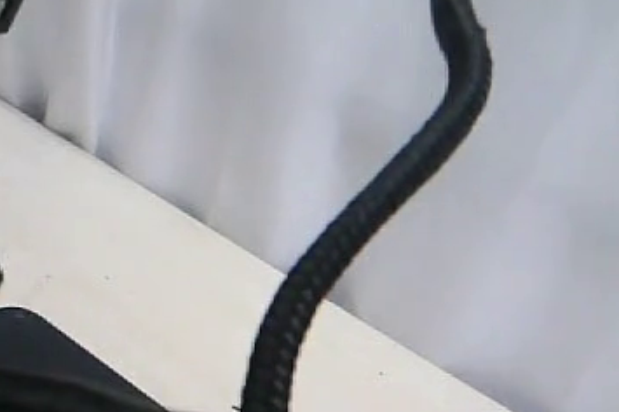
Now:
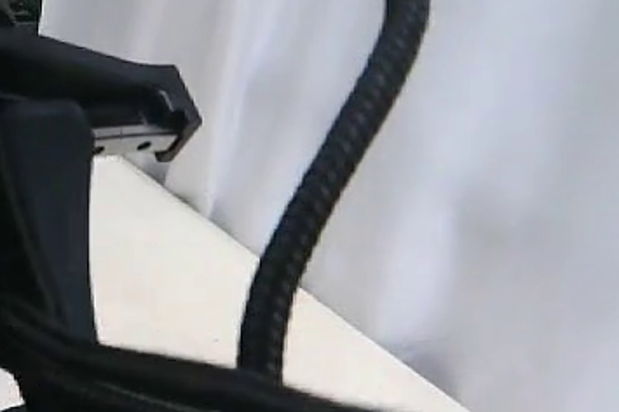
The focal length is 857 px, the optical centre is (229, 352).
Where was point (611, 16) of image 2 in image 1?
out of view
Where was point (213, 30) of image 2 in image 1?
out of view
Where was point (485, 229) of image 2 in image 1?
[369, 139]
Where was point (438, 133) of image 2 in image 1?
[315, 44]
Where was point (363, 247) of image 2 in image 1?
[252, 169]
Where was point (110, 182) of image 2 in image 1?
out of view
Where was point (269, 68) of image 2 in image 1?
out of view
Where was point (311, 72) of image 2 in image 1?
out of view
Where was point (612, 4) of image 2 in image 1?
out of view
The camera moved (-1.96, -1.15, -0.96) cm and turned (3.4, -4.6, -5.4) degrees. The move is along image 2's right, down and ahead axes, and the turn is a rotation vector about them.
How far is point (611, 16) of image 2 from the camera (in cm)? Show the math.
Same point in image 1: out of view, so can't triangulate
Depth ≈ 44.8 cm
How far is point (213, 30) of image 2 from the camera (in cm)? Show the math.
Same point in image 1: out of view, so can't triangulate
Depth ≈ 64.7 cm
